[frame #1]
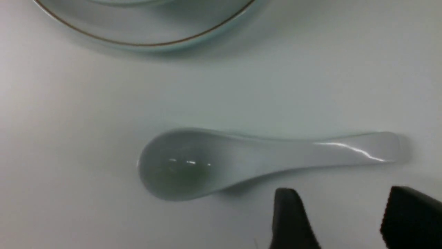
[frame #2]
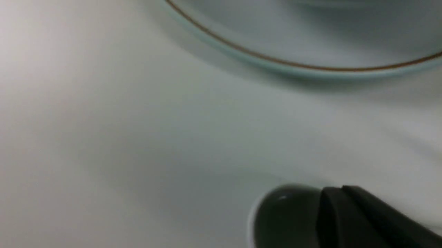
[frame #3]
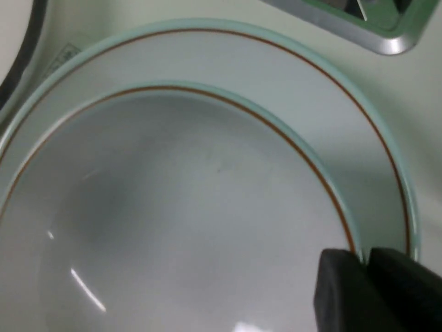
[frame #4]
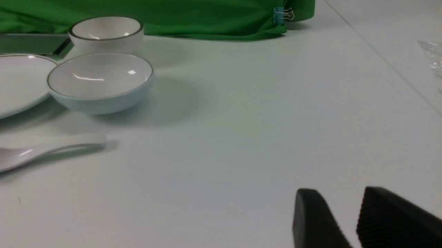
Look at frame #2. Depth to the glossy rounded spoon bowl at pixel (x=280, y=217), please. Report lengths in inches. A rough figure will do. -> 5
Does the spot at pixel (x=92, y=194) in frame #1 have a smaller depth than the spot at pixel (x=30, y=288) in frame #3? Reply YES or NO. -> NO.
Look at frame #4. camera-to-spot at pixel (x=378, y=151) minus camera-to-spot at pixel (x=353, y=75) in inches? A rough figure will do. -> -6
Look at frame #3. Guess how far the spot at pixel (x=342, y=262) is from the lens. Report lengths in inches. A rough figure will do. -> 4
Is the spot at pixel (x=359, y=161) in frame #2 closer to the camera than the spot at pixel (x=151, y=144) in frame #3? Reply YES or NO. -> YES.
